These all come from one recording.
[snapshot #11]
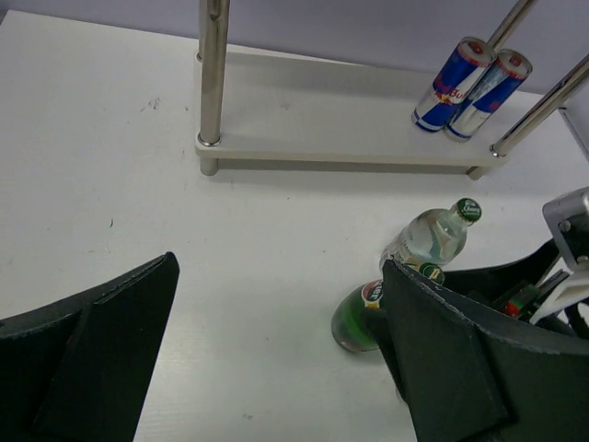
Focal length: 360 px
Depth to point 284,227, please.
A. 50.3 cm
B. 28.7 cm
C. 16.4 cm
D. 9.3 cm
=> A
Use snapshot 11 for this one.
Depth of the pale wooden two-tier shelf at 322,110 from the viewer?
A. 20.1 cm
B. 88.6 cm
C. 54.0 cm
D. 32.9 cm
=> C
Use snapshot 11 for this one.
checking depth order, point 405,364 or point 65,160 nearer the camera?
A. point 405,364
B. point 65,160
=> A
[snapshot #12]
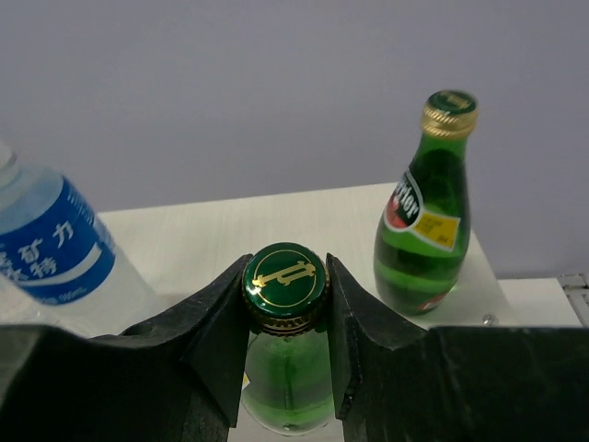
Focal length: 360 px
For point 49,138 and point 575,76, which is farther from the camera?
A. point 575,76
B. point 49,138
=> B
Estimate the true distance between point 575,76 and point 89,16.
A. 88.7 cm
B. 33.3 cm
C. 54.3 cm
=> C
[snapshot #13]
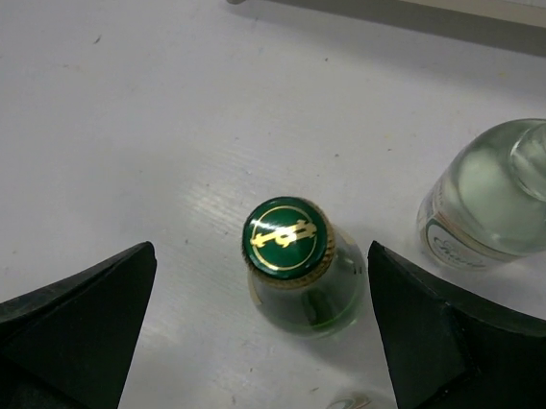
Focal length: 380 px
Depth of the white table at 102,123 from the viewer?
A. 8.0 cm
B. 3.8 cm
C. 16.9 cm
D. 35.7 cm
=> D
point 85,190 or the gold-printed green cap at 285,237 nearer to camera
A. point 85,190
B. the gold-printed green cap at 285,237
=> B
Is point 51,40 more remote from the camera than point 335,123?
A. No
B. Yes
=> B
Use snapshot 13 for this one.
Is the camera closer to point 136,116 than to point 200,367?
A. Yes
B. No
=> B
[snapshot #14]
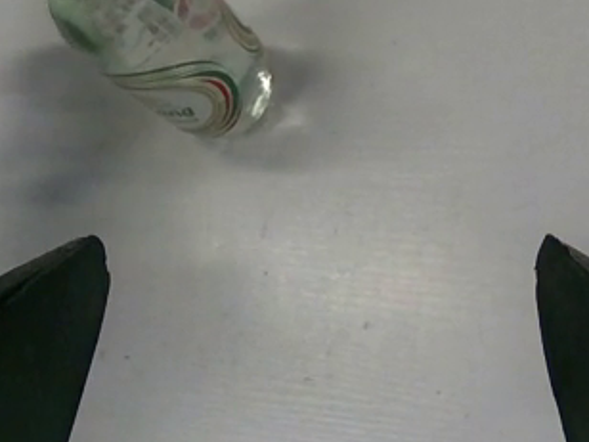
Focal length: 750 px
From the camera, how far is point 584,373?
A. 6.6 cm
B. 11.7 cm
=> B
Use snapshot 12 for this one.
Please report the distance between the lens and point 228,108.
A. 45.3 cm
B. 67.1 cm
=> A
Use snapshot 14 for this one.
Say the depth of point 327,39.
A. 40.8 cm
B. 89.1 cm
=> A
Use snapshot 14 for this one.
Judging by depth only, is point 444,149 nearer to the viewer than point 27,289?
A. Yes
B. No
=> B
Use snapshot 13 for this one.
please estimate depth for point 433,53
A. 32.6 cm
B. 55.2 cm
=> A
